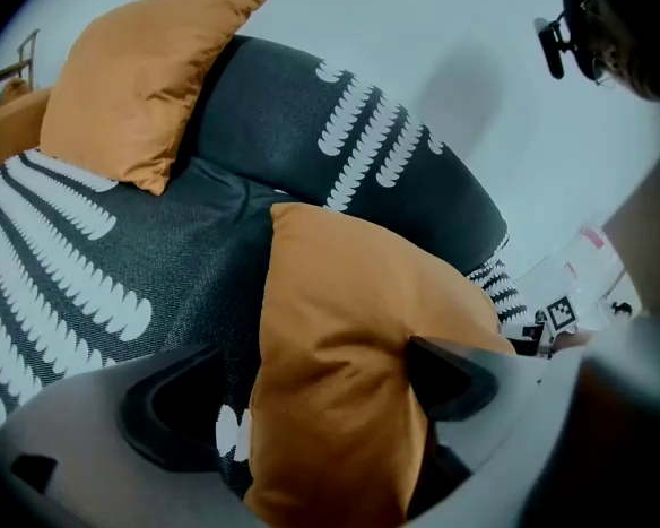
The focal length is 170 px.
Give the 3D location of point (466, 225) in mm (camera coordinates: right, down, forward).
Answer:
(380, -105, 401)

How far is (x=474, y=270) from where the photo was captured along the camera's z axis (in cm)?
48.7

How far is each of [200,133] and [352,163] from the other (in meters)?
0.316

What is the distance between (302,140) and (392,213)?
0.243 m

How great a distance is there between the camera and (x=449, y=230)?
40.1cm

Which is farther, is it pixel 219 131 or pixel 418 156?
pixel 418 156

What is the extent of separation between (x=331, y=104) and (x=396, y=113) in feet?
0.431

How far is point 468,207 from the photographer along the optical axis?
1.228 ft

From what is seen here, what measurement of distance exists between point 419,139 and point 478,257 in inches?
16.69

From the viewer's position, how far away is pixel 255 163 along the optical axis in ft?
0.935

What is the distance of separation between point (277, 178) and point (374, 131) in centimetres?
21.2

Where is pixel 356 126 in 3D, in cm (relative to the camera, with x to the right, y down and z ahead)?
(5.2, -26.0, 26.8)

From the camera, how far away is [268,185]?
1.027 feet

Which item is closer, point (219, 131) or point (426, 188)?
point (219, 131)

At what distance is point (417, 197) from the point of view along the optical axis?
13.78 inches

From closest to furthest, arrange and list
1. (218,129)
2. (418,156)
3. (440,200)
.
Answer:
(218,129)
(418,156)
(440,200)

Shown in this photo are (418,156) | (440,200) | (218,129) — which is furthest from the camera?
(440,200)

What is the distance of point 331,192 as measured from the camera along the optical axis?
33.1 cm

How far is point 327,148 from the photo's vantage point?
0.286 metres

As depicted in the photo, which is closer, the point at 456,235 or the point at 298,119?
the point at 298,119

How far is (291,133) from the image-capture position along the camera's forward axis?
0.264 m

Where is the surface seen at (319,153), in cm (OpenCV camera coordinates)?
(-1.9, -21.1, 28.8)

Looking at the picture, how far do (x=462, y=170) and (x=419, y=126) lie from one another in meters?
0.159
